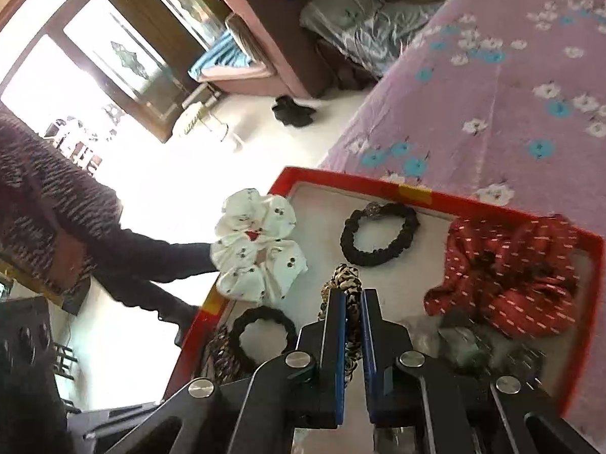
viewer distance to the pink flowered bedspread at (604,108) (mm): 201
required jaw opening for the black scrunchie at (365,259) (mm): 61
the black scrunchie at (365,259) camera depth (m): 0.223
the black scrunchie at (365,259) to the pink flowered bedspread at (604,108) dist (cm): 26.0
